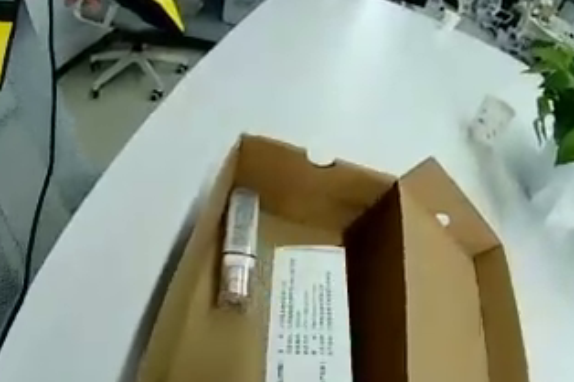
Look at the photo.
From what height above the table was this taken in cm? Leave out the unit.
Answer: 29.3
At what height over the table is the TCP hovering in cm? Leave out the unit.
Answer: 16.8
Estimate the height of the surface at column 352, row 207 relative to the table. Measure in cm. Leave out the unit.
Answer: 4.1
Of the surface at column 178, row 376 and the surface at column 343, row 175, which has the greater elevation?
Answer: surface at column 343, row 175
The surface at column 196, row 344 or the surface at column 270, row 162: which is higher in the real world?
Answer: surface at column 270, row 162
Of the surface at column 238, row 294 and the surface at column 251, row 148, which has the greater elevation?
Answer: surface at column 251, row 148
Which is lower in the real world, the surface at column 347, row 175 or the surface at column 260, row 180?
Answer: surface at column 260, row 180
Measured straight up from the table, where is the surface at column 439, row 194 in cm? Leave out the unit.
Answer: 8.4
